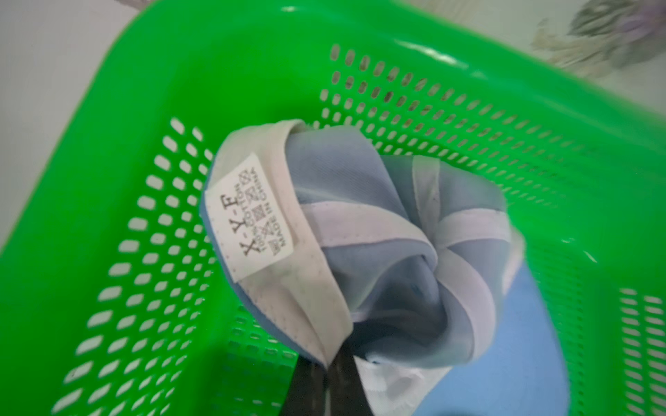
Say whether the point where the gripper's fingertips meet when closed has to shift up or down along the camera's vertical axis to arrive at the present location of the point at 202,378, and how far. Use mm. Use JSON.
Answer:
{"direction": "down", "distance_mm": 47}

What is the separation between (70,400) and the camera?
70mm

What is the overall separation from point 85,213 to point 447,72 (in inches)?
5.65

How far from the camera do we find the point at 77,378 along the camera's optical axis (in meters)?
0.071

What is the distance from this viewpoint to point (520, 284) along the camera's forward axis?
0.494ft

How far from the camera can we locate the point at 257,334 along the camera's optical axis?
15.2 cm

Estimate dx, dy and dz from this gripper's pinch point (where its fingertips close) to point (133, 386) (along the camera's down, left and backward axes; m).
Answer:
(0.019, 0.080, 0.000)

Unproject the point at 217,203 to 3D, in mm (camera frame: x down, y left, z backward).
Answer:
(-1, 35, -74)

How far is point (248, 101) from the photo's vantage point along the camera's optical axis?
0.378 feet

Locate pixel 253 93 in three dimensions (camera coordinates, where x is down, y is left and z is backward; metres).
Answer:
(-0.051, 0.037, -0.114)

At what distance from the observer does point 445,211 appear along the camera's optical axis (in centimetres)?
11.3

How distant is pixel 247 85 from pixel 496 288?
0.456 ft

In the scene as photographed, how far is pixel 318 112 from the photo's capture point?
0.456 ft

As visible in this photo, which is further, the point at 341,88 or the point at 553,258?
the point at 553,258

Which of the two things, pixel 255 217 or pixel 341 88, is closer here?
pixel 255 217

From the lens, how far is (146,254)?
0.087 m

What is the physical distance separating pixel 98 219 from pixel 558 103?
0.187 m

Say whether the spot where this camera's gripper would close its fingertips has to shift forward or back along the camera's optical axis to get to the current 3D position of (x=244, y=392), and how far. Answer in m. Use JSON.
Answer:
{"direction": "forward", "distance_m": 0.050}

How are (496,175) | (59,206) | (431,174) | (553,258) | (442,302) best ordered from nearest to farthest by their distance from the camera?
(59,206)
(442,302)
(431,174)
(496,175)
(553,258)

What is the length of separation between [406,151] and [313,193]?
96 mm

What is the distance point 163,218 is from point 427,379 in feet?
0.535

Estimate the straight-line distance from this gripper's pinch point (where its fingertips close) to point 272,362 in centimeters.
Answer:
8.0

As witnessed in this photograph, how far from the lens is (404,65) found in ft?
0.350

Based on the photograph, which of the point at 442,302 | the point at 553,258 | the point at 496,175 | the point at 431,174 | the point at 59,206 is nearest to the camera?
the point at 59,206

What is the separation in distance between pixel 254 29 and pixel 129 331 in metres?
0.118

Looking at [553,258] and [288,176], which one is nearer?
[288,176]

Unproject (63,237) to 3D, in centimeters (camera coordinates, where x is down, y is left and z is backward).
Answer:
(0.9, 7.4, -6.5)
